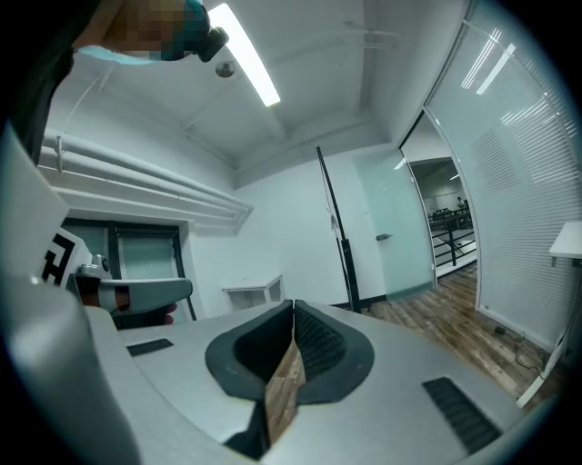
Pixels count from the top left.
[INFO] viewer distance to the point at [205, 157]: 203 centimeters
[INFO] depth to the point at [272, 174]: 245 centimeters
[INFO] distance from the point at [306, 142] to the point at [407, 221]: 221 centimeters
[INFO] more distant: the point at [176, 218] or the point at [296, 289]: The point at [296, 289]
